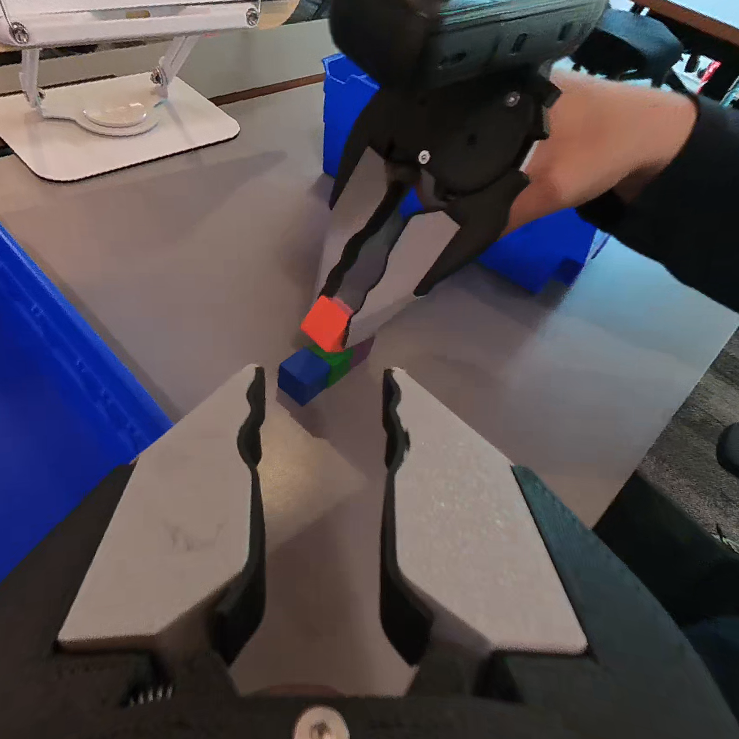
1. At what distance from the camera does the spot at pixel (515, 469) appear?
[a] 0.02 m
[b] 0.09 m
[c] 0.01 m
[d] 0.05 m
[b]
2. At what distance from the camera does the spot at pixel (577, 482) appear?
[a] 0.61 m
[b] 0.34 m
[b]
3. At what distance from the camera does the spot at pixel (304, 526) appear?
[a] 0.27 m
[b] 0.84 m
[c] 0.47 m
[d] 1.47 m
[a]
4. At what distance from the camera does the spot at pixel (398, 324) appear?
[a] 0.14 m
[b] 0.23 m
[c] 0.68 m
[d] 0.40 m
[d]
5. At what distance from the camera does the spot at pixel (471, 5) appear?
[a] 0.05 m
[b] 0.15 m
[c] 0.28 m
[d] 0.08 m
[b]
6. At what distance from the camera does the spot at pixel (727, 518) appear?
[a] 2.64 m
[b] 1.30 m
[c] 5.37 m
[b]
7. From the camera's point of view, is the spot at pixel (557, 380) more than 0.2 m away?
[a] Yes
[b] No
[a]
